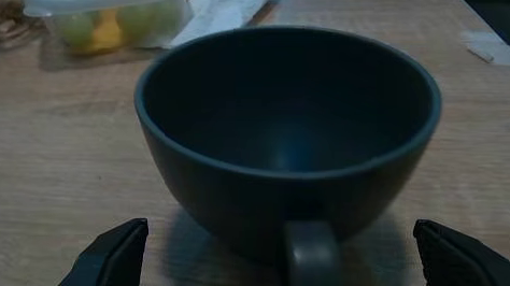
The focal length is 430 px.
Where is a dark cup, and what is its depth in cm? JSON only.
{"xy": [288, 134], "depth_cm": 19.2}
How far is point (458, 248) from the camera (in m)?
0.089
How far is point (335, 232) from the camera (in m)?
0.128
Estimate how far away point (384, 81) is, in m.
0.163
